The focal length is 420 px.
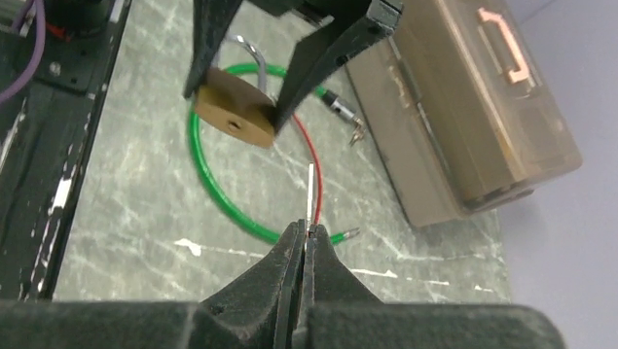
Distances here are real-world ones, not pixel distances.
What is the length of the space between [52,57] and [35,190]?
0.499 feet

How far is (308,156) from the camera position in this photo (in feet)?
2.047

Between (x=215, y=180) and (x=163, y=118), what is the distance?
0.099 metres

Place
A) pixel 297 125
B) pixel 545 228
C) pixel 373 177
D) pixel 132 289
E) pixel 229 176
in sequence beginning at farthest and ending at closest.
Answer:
1. pixel 545 228
2. pixel 373 177
3. pixel 297 125
4. pixel 229 176
5. pixel 132 289

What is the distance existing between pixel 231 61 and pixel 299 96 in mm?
370

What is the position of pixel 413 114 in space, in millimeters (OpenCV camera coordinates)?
(152, -88, 612)

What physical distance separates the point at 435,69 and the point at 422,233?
264 mm

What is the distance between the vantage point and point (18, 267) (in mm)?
395

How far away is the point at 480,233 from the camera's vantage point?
0.767 meters

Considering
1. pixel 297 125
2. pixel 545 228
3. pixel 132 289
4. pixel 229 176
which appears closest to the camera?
pixel 132 289

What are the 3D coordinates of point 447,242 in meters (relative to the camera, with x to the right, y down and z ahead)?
(0.236, 0.117, 0.712)

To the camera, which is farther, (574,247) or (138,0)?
(574,247)

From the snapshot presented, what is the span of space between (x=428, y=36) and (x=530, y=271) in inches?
17.81

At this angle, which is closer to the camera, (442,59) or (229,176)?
(229,176)

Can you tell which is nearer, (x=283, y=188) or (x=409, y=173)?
(x=283, y=188)

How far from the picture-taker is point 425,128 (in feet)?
1.995

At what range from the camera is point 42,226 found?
41.7cm

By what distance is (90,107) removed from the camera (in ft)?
1.593

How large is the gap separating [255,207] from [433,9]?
36.6 cm

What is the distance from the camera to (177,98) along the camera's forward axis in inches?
21.54

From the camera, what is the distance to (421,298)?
0.636 m

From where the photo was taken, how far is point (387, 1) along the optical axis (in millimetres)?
227

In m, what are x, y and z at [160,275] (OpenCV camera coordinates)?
(-0.160, 0.109, 0.457)
